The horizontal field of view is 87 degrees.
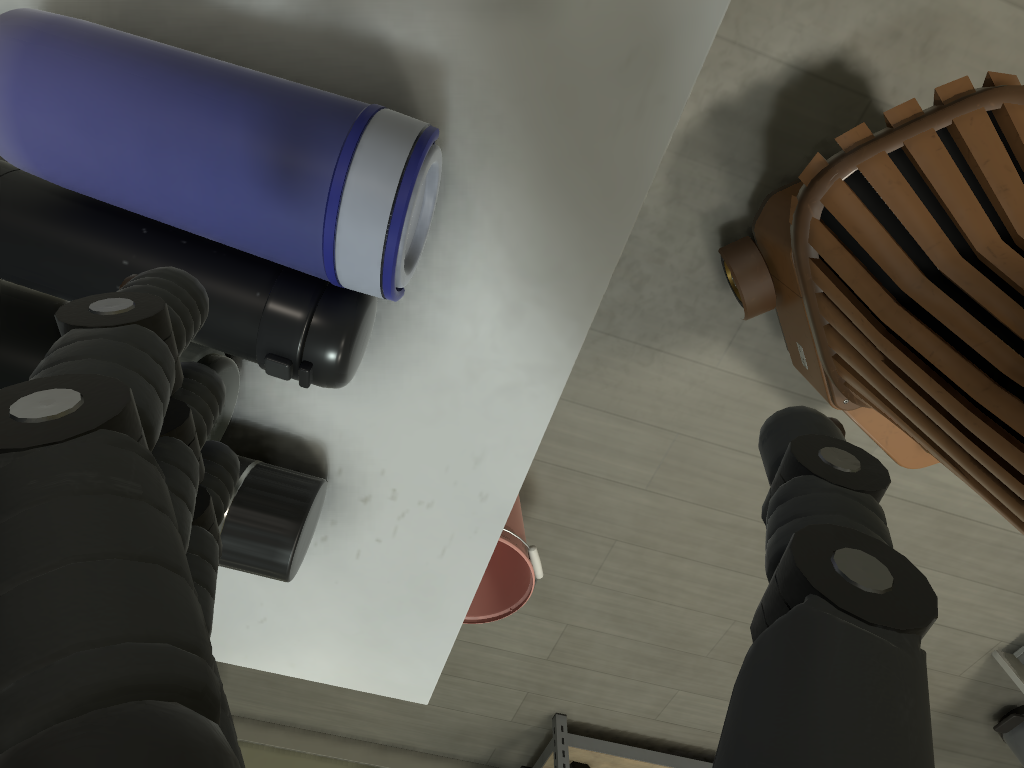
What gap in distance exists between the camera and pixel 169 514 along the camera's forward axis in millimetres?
63

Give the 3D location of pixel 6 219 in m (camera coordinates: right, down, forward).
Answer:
(-0.231, -0.075, 0.248)

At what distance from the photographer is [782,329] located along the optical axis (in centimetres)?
106.4

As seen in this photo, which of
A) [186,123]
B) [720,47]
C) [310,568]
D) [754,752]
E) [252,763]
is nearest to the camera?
[754,752]

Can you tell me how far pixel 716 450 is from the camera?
1280 millimetres

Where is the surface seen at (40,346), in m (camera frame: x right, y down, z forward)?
(-0.235, -0.019, 0.271)

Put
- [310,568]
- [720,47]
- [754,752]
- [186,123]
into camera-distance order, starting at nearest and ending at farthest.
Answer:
[754,752], [186,123], [310,568], [720,47]

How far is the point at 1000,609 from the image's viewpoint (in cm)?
152.4

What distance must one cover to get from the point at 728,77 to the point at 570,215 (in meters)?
0.816

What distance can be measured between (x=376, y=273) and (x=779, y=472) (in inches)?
6.85

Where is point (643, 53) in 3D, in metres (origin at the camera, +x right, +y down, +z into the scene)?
(0.062, -0.156, 0.256)

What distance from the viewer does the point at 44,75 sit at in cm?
20.7

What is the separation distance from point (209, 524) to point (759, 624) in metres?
0.113

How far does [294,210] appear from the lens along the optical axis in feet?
0.710

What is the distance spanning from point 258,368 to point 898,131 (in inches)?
31.69

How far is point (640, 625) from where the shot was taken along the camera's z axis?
5.227 feet

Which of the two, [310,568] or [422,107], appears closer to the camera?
[422,107]

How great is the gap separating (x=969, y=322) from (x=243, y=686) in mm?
2120

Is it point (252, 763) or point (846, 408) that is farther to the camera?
point (252, 763)

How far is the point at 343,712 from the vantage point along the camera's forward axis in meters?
1.849

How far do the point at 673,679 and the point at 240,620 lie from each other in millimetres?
1630

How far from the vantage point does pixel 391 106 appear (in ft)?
0.883

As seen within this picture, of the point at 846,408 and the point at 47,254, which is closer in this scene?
the point at 47,254
